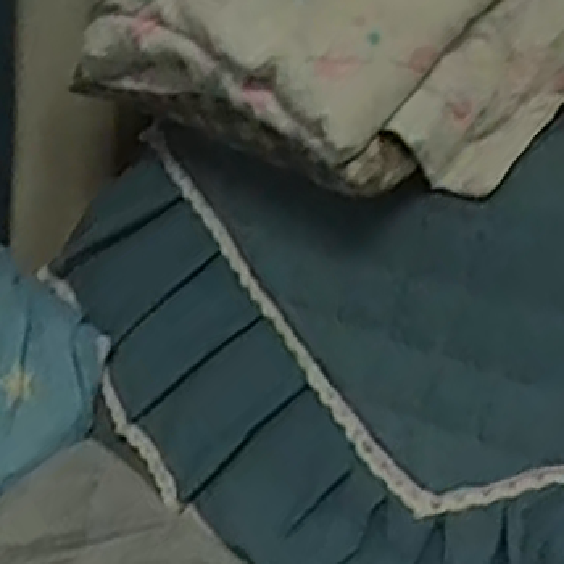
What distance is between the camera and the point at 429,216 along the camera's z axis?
2.436 ft

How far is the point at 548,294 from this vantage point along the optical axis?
690 mm

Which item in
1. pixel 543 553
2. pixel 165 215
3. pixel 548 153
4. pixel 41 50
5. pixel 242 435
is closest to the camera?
pixel 543 553

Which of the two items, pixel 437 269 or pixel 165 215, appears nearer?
pixel 437 269

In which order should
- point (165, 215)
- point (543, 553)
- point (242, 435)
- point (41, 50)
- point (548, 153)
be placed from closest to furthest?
point (543, 553), point (548, 153), point (242, 435), point (165, 215), point (41, 50)

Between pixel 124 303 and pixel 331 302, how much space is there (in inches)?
7.98

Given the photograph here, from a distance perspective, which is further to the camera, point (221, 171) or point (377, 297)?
point (221, 171)

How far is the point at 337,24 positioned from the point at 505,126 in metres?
0.136

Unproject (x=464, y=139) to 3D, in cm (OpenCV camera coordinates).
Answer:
(12.3, -9.6, 72.0)

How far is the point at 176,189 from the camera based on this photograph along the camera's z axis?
888mm

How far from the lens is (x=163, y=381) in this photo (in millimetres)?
853

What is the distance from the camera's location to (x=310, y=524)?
75.5 cm

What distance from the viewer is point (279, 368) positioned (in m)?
0.800

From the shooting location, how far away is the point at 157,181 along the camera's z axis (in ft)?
2.967

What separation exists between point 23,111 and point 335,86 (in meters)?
0.479

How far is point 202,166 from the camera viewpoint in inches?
34.14

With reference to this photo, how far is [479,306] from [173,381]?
0.267m

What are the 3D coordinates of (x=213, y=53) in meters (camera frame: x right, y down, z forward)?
(-0.049, -0.160, 0.741)

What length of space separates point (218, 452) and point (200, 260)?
160mm

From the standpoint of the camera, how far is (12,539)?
2.642 feet

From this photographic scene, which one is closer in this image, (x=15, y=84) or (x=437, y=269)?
(x=437, y=269)

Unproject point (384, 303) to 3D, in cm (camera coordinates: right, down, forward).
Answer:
(7.3, 1.6, 75.8)

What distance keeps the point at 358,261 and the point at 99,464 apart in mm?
273
